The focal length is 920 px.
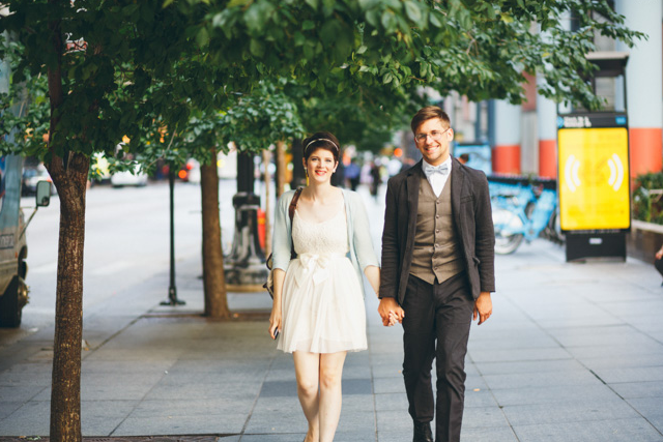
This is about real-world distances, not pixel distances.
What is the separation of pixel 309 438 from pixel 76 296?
1.61m

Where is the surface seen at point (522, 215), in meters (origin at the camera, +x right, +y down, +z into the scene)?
(3.72, -0.10, 18.00)

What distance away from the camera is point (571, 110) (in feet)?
49.7

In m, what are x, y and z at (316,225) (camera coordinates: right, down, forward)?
(-0.08, 0.02, 5.09)

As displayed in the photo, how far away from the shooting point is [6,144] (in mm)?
8924

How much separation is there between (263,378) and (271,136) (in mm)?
2788

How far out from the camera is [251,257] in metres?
14.9

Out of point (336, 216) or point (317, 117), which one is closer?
point (336, 216)

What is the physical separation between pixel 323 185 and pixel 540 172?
2014 cm

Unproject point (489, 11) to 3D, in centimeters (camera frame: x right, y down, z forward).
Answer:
(76, -100, 444)

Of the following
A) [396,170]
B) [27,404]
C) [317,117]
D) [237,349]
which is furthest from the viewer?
[396,170]

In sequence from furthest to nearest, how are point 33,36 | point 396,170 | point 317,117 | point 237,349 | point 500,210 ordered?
point 396,170, point 500,210, point 317,117, point 237,349, point 33,36

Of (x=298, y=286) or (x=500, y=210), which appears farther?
(x=500, y=210)

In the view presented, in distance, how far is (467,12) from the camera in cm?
386

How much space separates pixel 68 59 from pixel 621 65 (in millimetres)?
10634

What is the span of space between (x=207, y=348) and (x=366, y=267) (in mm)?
4674

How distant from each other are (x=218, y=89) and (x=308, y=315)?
1560 millimetres

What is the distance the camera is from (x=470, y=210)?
197 inches

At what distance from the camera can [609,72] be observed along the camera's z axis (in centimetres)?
1419

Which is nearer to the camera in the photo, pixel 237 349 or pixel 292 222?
pixel 292 222

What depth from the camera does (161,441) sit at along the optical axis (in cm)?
598

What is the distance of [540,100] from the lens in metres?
23.4

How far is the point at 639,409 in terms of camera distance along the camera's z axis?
620 centimetres
